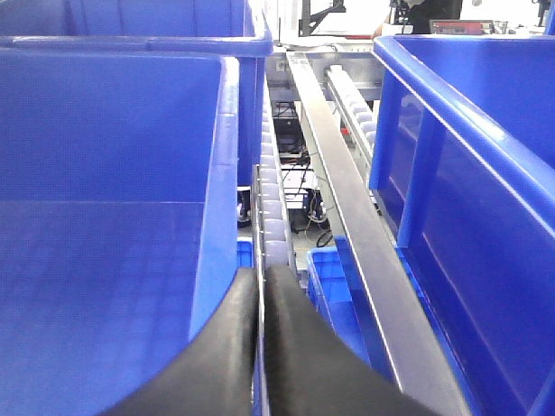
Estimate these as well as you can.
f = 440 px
<question>I need to know if the blue bin seen at column 104, row 142 is closer than 700mm to the camera.
1. Yes
2. No</question>
<answer>1</answer>
<question>Guess how far the roller track seen at column 272, row 196 is from the lens.
1. 521mm
2. 311mm</question>
<answer>1</answer>
<question>How far off is the steel rail seen at column 346, row 215 from whoever took this picture?
1. 426mm
2. 302mm</question>
<answer>1</answer>
<question>What's the depth of the spot at pixel column 484, row 401 in this frame?
1. 294mm
2. 135mm</question>
<answer>1</answer>
<question>hey which is further back, the spot at pixel column 420, row 105 or the spot at pixel column 27, row 13
1. the spot at pixel column 27, row 13
2. the spot at pixel column 420, row 105</question>
<answer>1</answer>
<question>Along the viewing direction, how far away is the spot at pixel column 513, row 109?
1. 249mm
2. 483mm
3. 129mm</question>
<answer>2</answer>
<question>How far away from the viewer does the spot at pixel column 235, row 115 sit?
1. 300mm
2. 490mm</question>
<answer>1</answer>
